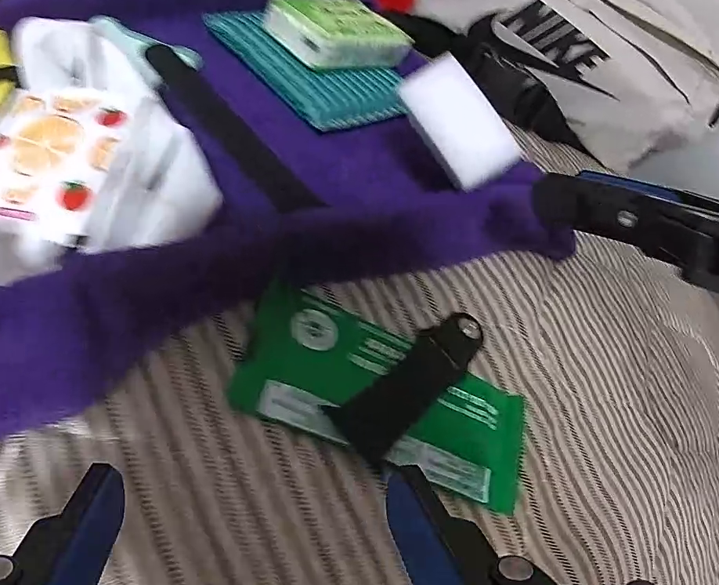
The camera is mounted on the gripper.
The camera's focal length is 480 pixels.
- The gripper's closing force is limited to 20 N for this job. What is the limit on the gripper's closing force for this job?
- The closing force is limited to 20 N.
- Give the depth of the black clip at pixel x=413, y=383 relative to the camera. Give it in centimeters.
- Approximately 18.4 cm
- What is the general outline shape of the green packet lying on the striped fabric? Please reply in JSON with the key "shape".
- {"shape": "rectangular"}
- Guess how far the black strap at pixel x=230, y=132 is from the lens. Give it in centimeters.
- Approximately 21.4 cm
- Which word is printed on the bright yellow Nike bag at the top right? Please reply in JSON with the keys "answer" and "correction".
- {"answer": "NIKE", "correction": "The item bearing the word is pale grey or white, not bright yellow."}
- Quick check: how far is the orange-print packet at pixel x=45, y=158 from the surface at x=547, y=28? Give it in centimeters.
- Approximately 38.7 cm
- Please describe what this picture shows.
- The picture shows assorted items, including a packet with a fruit print and a white block, on and around a purple cloth over striped fabric, with parts of a gripper visible at the edges.
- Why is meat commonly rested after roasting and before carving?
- Resting allows the meat to retain more of its juices when it is carved.
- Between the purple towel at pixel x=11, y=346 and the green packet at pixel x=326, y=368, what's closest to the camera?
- The purple towel
